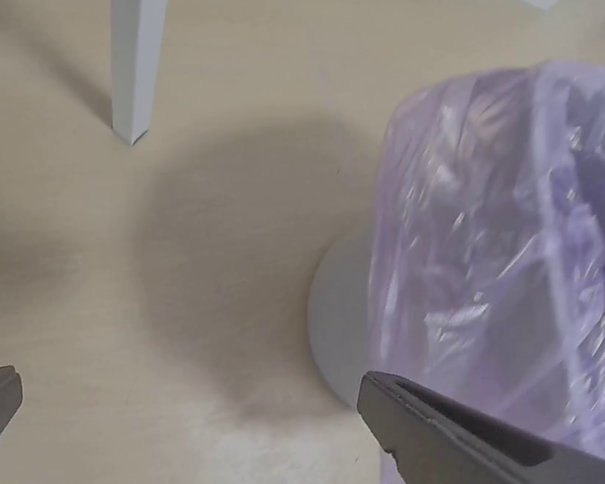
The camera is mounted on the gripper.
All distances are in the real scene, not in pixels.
1. How far are the point at (125, 255) and the point at (209, 276) from each other?
2.9 inches
2. What's the depth of the point at (318, 66) in this frame?
17.0 inches
3. In this picture, how far from the camera is the point at (51, 194)?
10.6 inches
4. distance camera the point at (209, 276)
12.4 inches
5. i need the depth for the point at (125, 255)
11.3 inches
6. Is it the case that the point at (215, 375) is closer to the camera than the point at (397, 396)?
No
7. How much distance separates the camera from the point at (253, 44)?
15.7 inches
8. For the log: distance between the point at (397, 396) and the point at (253, 44)?
16.2 inches
